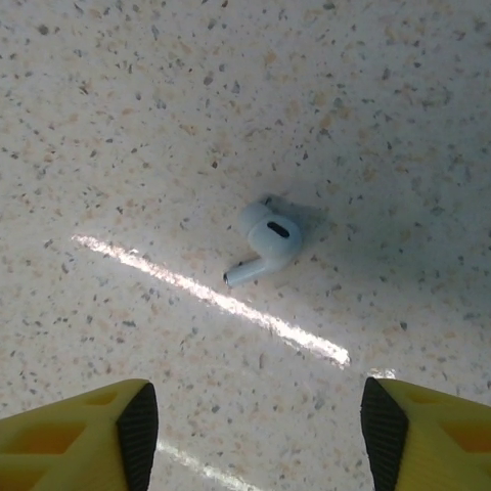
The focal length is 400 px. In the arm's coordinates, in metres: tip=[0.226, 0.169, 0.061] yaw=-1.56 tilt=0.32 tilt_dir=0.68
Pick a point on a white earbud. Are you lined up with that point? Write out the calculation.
White earbud: pixel (273, 235)
Going straight down, the gripper lands at: (287, 316)
Gap right in the picture ≈ -0.004 m
Gap up in the picture ≈ 0.032 m
Picture right, in the arm's axes = (cos(yaw), sin(yaw)) = (cos(-1.56), sin(-1.56)) = (0.011, -1.000)
Picture up, in the arm's axes = (-sin(yaw), cos(yaw)) = (1.000, 0.011)
Move = gap right × picture right + gap up × picture up = -0.004 × (0.011, -1.000) + 0.032 × (1.000, 0.011) = (0.032, 0.004) m
Goal = tip + move = (0.226, 0.169) + (0.032, 0.004) = (0.258, 0.173) m
Length of the move = √(0.032² + 0.004²) = 0.032 m
Lined up (within 0.02 m)? 0.032 ≥ 0.02, so no
